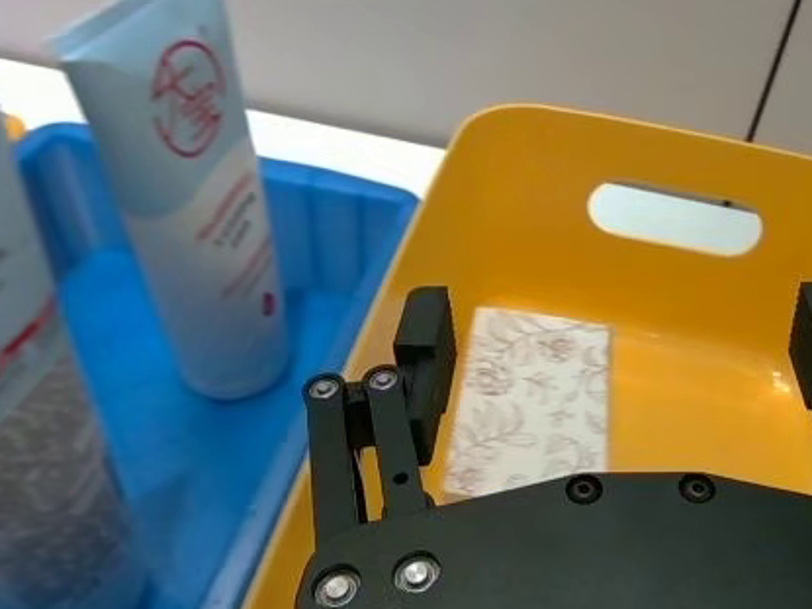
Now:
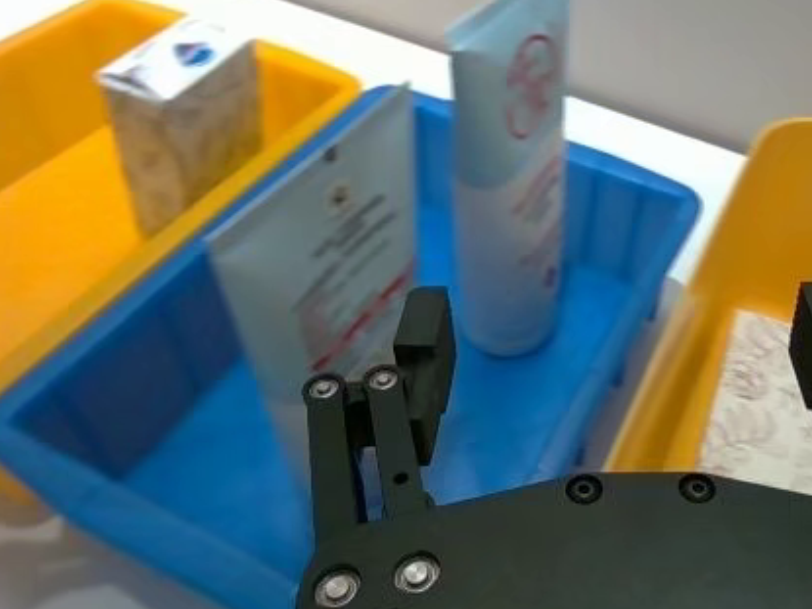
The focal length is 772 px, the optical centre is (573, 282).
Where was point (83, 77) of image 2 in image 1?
out of view
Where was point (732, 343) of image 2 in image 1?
[473, 342]
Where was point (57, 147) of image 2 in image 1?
out of view
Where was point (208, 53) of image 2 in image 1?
out of view
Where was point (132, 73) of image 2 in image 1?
out of view
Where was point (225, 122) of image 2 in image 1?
out of view
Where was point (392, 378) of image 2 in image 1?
on the gripper
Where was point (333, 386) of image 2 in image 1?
on the gripper
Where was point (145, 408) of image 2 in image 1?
out of view
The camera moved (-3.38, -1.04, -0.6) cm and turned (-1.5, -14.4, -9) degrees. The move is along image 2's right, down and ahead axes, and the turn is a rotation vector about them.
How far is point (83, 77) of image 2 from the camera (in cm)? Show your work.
Match in image 1: out of view, so can't triangulate
Estimated depth ≈ 43.2 cm
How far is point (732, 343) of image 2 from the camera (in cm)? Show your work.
Match in image 1: (473, 342)
Lens distortion: small
With the camera's turn undone = (473, 342) rotated by (1.5, 14.4, 9) degrees = (661, 321)
Parallax in x = 661 - 732 = -71 px
Pixels from centre = 661 - 573 = 88 px
Depth = (focal length * move right - pixels from centre * move ahead) / parallax = (772 * (-3.38) - 88 * (-0.6)) / (-71) = (-2609.36 - (-52.8)) / (-71) = -2556.56 / (-71) = 36.0 cm
